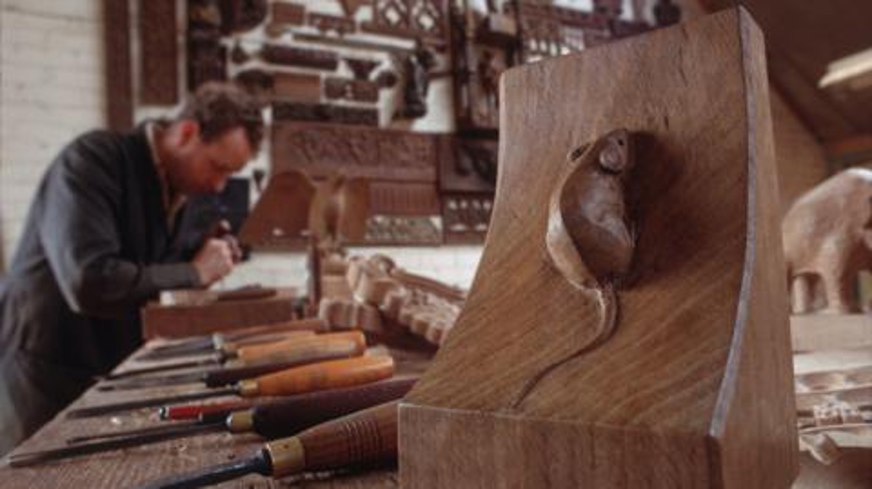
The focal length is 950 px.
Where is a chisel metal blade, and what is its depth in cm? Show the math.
Location: (104, 446)
Edges: (9, 462), (222, 426)
Size in pixels = sqrt((222 - 9)**2 + (462 - 426)**2) = 216 px
Actual size ~ 12.7 cm
Distance from the camera = focal length * actual size / size in pixels = 950 * 12.7 / 216 = 55.9 cm
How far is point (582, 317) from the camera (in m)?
0.447
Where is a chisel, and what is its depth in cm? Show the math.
Location: (235, 422)
Edges: (9, 462), (413, 382)
Size in pixels = sqrt((413 - 9)**2 + (462 - 382)**2) = 412 px
Actual size ~ 24.3 cm
Distance from the camera = focal length * actual size / size in pixels = 950 * 24.3 / 412 = 56.0 cm
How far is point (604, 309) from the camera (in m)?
0.443
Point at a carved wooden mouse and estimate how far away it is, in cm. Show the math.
Location: (593, 231)
Edges: (516, 406), (611, 133)
Size in pixels = sqrt((611 - 516)**2 + (406 - 133)**2) = 289 px
Actual size ~ 13.3 cm
Distance from the camera = focal length * actual size / size in pixels = 950 * 13.3 / 289 = 43.7 cm
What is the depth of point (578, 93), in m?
0.486
